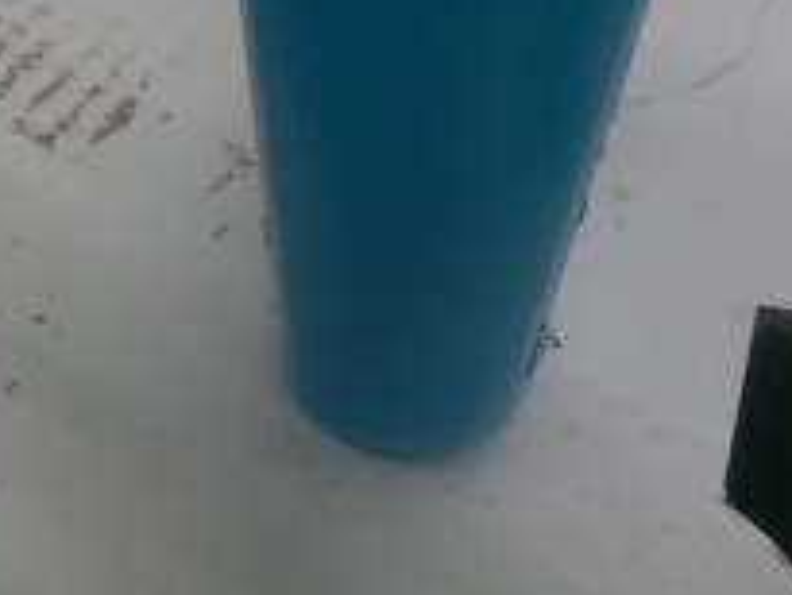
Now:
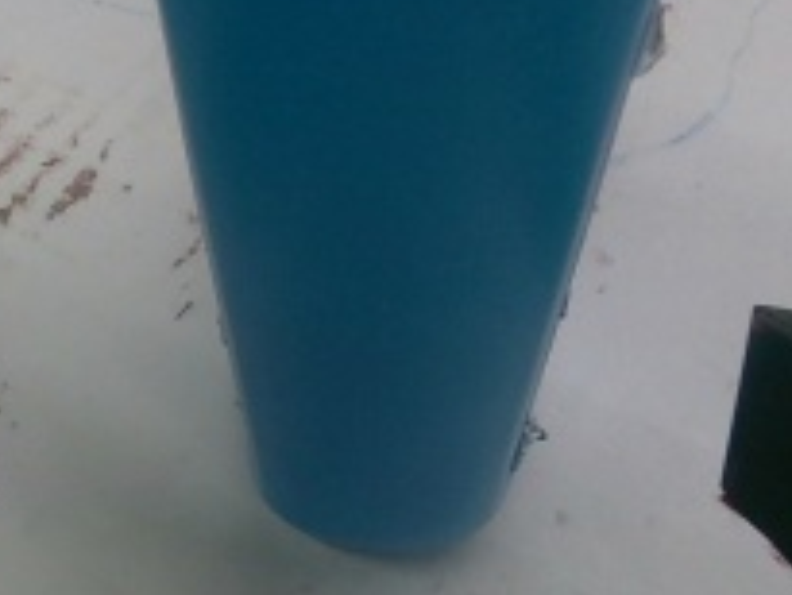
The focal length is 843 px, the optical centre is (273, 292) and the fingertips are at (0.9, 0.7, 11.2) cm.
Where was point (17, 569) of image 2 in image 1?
[50, 494]
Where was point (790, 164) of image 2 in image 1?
out of view
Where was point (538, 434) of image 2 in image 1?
[553, 342]
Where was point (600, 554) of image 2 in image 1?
[604, 467]
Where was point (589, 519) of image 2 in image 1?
[597, 431]
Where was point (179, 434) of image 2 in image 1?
[211, 345]
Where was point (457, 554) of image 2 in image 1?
[472, 455]
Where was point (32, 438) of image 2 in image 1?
[75, 345]
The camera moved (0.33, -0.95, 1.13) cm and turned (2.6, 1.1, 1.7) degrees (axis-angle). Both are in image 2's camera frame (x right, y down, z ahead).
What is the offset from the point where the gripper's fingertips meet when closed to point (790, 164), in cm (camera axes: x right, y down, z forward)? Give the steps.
In image 1: out of view, so can't triangulate
Estimated depth ≈ 21.9 cm
Right of the camera ≈ 13.6 cm
Down from the camera ≈ -3.4 cm
Offset = (right, down, depth) - fingertips = (13.6, -3.4, 21.9) - (0.9, 0.7, 11.2) = (12.7, -4.1, 10.7) cm
Would closing now pinch that exact spot? no
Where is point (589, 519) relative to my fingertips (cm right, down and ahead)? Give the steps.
In image 1: (597, 431)
Lens distortion: small
Corrected for the turn = (597, 431) rotated by (-2.6, -1.1, -1.7) degrees = (586, 460)
Disparity in y = 460 - 519 = -59 px
Pixels from centre = 460 - 292 = 168 px
Depth = (focal length × move down - pixels from centre × move ahead) / disparity = (843 × (-0.95) - 168 × 1.13) / (-59) = (-800.85 - 189.84) / (-59) = -990.69 / (-59) = 16.8 cm
Right of the camera = (x - centre x) × depth / focal length = (589 - 273) × 16.8 / 843 = 6.3 cm
Down from the camera = (y - centre y) × depth / focal length = (519 - 292) × 16.8 / 843 = 4.5 cm
Offset = (right, down, depth) - fingertips = (6.3, 4.5, 16.8) - (0.9, 0.7, 11.2) = (5.4, 3.8, 5.6) cm
Would closing now pinch that exact spot? no
